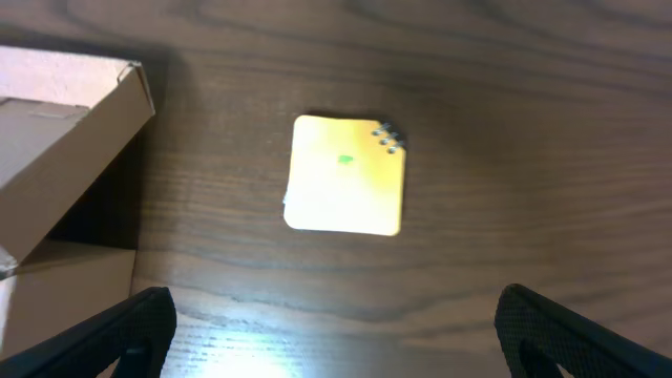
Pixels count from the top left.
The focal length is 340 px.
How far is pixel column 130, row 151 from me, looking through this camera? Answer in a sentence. The camera is 0.264 m from pixel column 130, row 151.
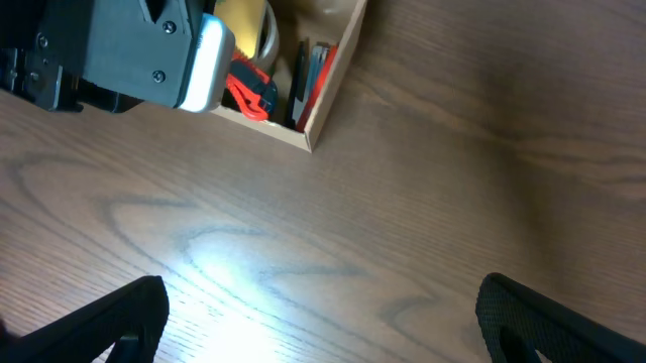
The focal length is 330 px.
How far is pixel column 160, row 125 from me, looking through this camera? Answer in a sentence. The camera is 0.362 m from pixel column 160, row 125.
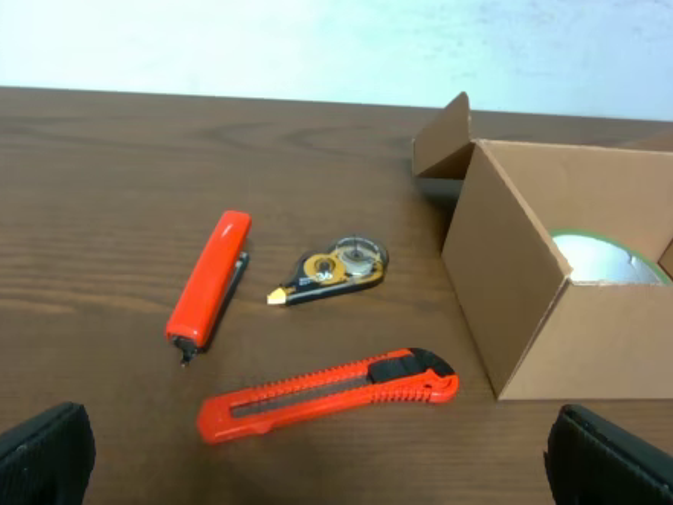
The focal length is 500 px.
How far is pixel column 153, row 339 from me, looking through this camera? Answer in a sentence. The camera is 0.294 m from pixel column 153, row 339.
